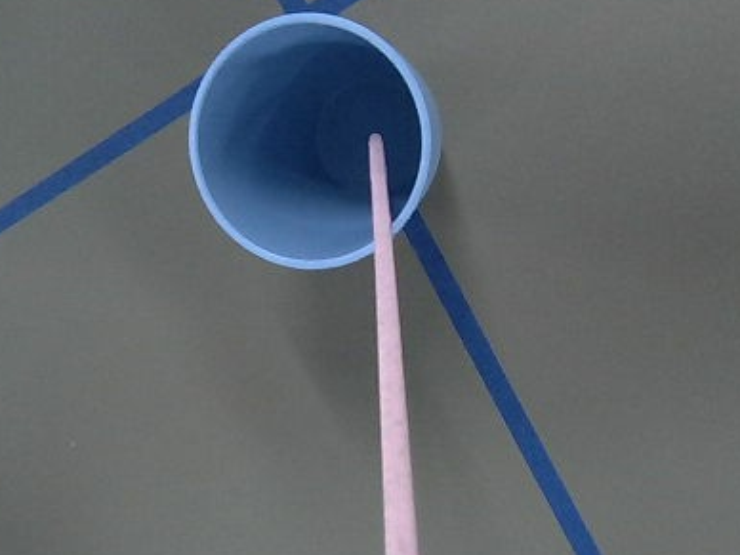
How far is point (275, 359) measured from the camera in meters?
0.403

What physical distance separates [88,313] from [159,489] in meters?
0.093

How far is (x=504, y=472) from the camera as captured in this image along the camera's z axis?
388mm

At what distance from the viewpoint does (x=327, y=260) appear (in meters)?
0.279

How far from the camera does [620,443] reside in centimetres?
37.5

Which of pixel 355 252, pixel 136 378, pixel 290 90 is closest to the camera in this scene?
pixel 355 252

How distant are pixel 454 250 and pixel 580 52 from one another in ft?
0.305

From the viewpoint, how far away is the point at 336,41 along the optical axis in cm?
30.0

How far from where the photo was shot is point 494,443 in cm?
38.7

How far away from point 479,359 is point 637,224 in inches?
3.38

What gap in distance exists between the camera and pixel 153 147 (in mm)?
397

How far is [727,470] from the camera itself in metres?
0.367

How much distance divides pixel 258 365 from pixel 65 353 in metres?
0.100

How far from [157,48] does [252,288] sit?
0.114m

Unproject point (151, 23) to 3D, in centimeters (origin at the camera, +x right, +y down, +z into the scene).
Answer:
(-9.6, -11.1, 38.7)

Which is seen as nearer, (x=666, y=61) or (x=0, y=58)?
(x=666, y=61)

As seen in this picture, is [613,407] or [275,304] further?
[275,304]

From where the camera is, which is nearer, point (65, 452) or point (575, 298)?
point (575, 298)

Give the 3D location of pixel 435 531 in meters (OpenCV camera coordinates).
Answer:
(0.030, 0.116, 0.401)

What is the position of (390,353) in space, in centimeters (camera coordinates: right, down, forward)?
(0.5, 1.9, 21.6)

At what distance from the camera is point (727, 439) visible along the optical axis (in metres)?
0.365

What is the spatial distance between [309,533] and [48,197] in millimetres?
202

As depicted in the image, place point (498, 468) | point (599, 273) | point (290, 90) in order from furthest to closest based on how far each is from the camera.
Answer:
point (498, 468), point (599, 273), point (290, 90)
